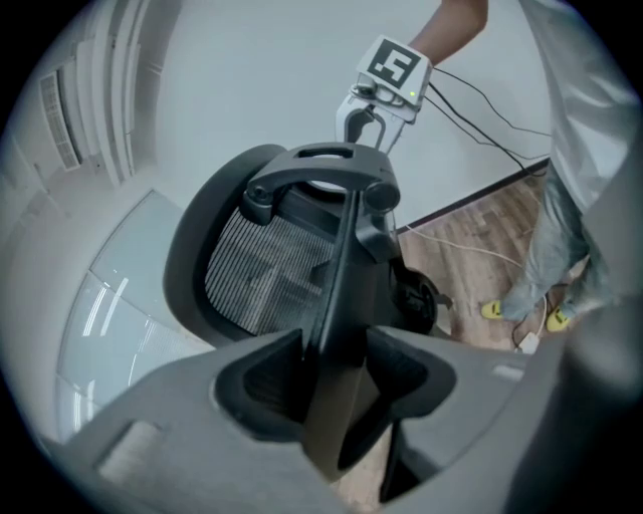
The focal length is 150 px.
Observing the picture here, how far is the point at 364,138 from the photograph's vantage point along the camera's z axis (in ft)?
2.59

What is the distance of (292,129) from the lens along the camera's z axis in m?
0.80

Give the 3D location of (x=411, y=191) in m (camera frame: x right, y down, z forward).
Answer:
(0.634, -0.488, 1.008)

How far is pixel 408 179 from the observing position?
94.0cm

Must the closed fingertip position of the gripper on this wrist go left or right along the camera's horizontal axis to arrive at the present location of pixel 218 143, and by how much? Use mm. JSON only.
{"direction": "left", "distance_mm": 880}

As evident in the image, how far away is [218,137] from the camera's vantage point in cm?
85.4

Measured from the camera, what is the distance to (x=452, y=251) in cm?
90.6

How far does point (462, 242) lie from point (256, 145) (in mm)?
1649

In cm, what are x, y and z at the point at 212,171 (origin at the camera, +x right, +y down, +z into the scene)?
(-106.9, -79.3, 110.8)

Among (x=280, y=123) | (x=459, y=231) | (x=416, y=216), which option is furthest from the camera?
(x=416, y=216)

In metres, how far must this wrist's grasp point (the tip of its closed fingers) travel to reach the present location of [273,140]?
1.21

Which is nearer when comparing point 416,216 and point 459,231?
point 459,231

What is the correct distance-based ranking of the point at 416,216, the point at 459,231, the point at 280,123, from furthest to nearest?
the point at 416,216 → the point at 459,231 → the point at 280,123

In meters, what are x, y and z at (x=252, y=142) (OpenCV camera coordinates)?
(-0.544, -0.835, 0.891)

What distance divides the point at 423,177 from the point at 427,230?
45.3 centimetres

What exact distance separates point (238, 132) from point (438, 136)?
4.444 ft

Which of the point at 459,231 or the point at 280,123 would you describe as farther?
the point at 459,231

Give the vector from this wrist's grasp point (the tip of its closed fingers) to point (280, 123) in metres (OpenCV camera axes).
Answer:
(-0.309, -0.914, 0.670)

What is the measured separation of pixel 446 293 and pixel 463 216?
640 mm

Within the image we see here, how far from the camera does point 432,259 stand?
100.3 centimetres

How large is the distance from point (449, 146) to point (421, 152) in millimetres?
200

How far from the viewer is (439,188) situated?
3.060ft

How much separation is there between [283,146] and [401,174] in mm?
843

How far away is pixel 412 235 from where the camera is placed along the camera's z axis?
1244mm

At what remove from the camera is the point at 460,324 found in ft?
2.17
